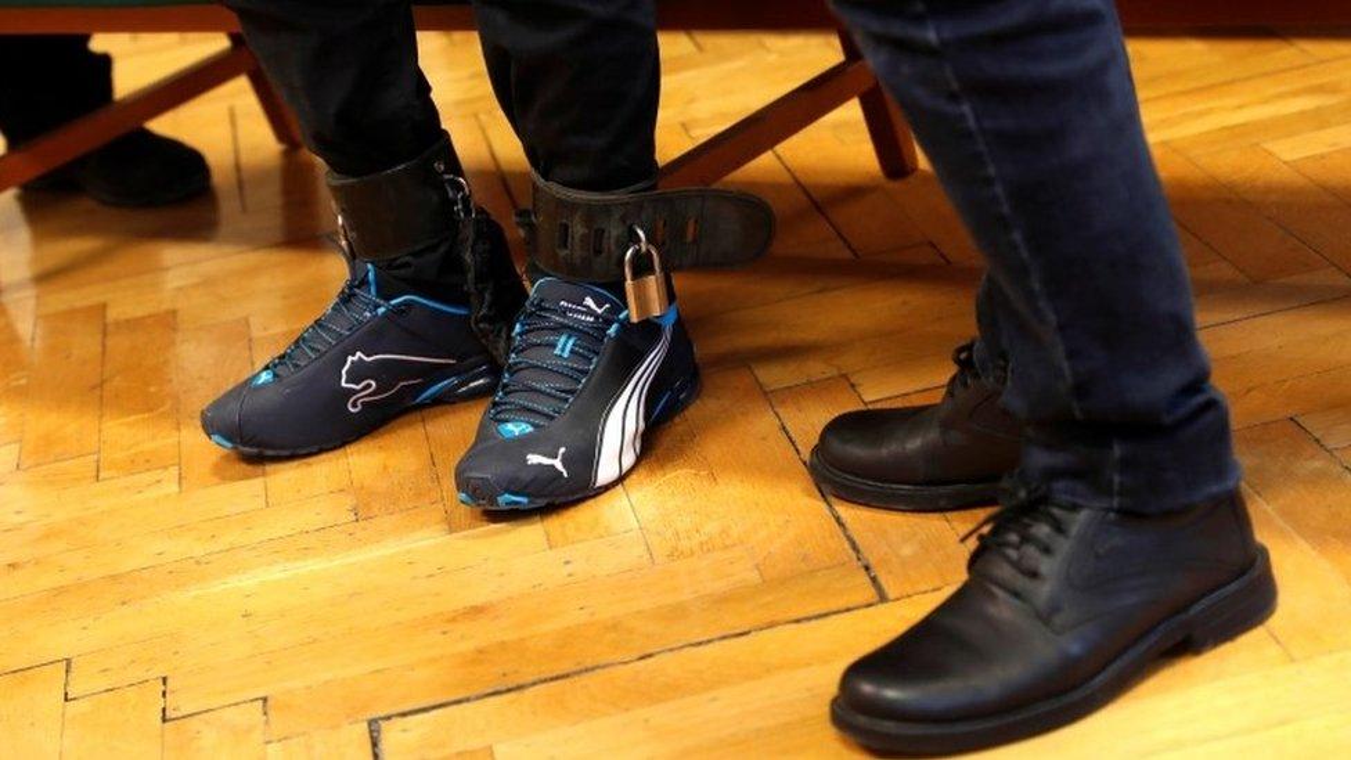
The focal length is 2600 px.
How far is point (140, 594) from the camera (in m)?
1.88
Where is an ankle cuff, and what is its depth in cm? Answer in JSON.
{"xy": [400, 205], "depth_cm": 199.7}
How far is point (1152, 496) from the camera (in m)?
1.58
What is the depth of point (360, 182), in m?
1.99
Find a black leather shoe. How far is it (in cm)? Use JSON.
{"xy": [1055, 622], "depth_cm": 158.5}
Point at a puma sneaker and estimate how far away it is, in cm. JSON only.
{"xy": [355, 373], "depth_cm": 202.4}
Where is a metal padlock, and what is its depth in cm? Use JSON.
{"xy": [647, 284], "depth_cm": 192.2}
